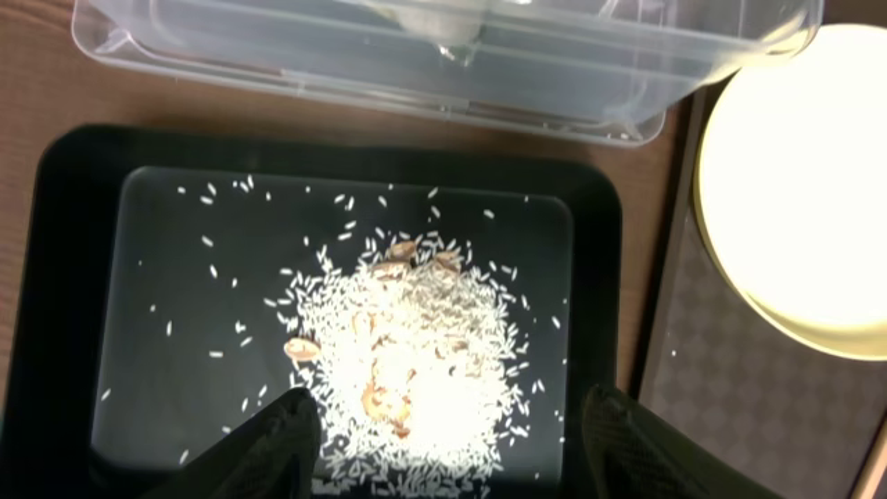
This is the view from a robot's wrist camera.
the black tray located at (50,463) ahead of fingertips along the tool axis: 0.074 m
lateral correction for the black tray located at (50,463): left
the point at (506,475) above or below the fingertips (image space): below
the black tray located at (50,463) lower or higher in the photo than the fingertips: lower
